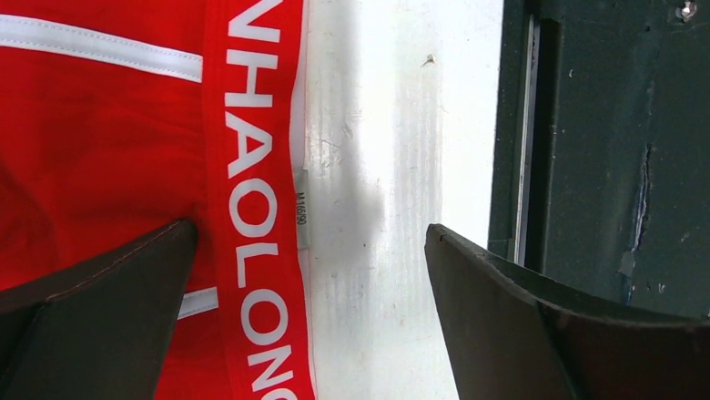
### To get to the waistband near (252, 190), must the underwear near (75, 127) move right or left in the picture?
Options: right | left
right

### To be placed on the underwear near (75, 127), does the waistband near (252, 190) have to go down or up in the frame?
Options: up | down
up

